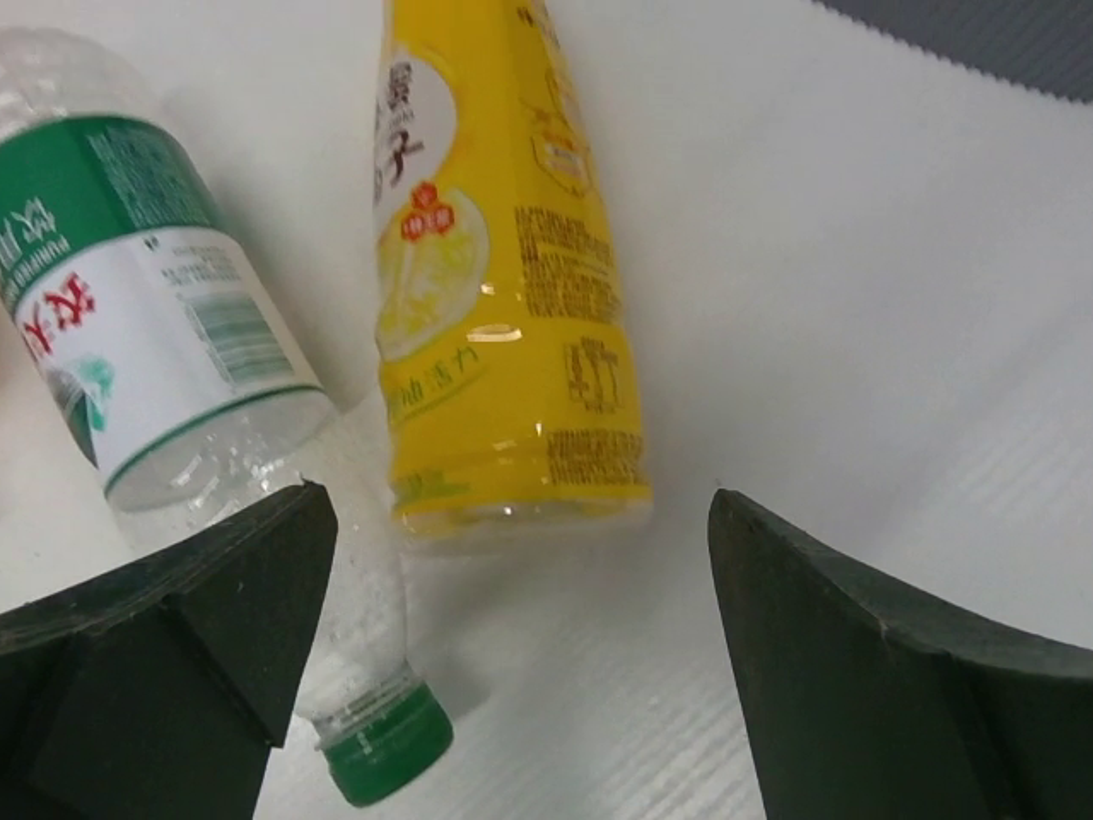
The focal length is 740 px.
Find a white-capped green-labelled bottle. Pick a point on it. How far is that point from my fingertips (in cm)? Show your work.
Where the fingertips would meet: at (517, 500), depth ≈ 14.9 cm
White-capped green-labelled bottle: at (192, 400), depth ≈ 17.8 cm
Ahead = object depth - fingertip depth = 17.8 - 14.9 = 2.9 cm
Right of the fingertips ≈ -7.9 cm
Down from the fingertips ≈ -2.1 cm
Distance = √(ahead² + right² + down²) = √(2.9² + (-7.9)² + (-2.1)²) = 8.7 cm
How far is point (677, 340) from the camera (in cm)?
23.9
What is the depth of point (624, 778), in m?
0.220
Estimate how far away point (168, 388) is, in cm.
17.7
